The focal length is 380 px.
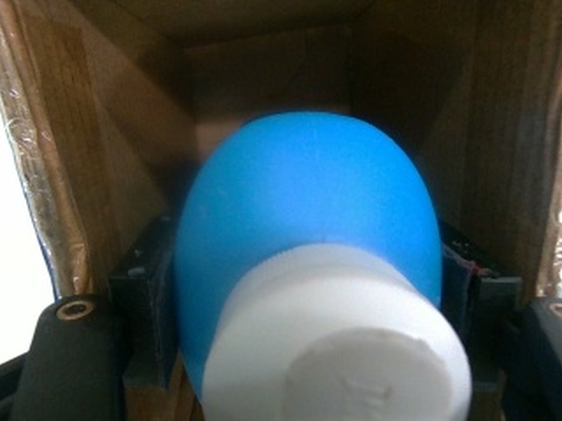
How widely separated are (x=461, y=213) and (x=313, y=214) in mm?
37

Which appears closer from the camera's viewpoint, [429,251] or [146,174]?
[429,251]

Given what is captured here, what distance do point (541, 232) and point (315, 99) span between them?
15.7 centimetres

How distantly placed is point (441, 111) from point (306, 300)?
82 mm

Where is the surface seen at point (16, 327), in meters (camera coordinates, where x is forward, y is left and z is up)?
(0.266, 0.194, -0.086)

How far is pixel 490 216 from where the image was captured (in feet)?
0.256

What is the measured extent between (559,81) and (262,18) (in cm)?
12.7

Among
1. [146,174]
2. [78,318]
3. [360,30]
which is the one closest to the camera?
[78,318]

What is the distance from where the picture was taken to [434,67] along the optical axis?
0.372ft

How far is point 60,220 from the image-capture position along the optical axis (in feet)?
0.233

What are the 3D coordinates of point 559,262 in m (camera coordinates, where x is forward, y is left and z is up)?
(0.075, -0.053, -0.010)

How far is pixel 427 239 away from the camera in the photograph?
0.261ft

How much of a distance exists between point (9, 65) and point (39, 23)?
0.49 inches

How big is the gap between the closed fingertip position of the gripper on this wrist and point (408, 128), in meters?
0.050

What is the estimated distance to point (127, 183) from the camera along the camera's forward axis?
8.8cm

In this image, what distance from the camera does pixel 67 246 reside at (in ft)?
0.240

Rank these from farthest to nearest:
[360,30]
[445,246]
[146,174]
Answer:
[360,30], [146,174], [445,246]

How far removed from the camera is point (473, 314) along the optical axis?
7.3 centimetres

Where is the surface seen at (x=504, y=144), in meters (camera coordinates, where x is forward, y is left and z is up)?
(0.084, -0.048, 0.014)

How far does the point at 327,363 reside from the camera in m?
0.051

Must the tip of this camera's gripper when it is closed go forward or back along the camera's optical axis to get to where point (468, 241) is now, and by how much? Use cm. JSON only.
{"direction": "back", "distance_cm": 3.0}

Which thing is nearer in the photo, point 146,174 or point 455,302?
point 455,302

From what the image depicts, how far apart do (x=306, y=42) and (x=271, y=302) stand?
0.604 ft

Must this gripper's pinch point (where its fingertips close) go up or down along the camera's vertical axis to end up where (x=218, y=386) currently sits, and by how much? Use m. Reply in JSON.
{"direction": "down", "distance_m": 0.017}

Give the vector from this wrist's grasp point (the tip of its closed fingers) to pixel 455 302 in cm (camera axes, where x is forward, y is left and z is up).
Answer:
(-3.5, -3.3, -1.1)

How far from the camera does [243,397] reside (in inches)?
2.08

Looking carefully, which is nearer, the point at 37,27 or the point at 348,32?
the point at 37,27
